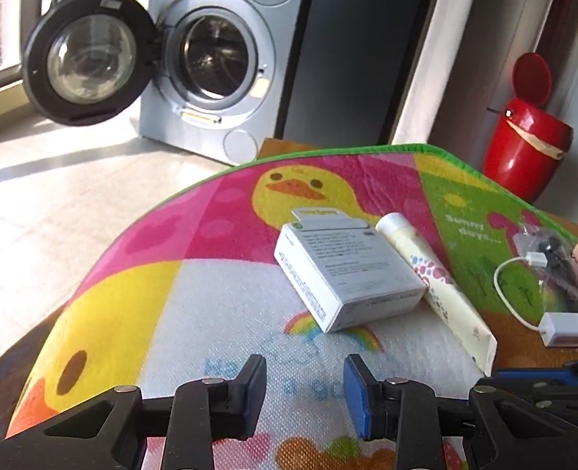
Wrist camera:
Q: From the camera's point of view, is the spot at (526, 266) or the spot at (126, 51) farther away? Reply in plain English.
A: That would be the spot at (126, 51).
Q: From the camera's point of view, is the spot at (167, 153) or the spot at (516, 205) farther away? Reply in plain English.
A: That would be the spot at (167, 153).
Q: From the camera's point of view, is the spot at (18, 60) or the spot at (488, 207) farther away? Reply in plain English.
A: That would be the spot at (18, 60).
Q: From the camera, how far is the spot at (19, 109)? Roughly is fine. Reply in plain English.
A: 5 feet, roughly.
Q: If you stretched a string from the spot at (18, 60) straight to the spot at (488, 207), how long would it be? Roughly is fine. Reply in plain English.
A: They're about 7 feet apart.
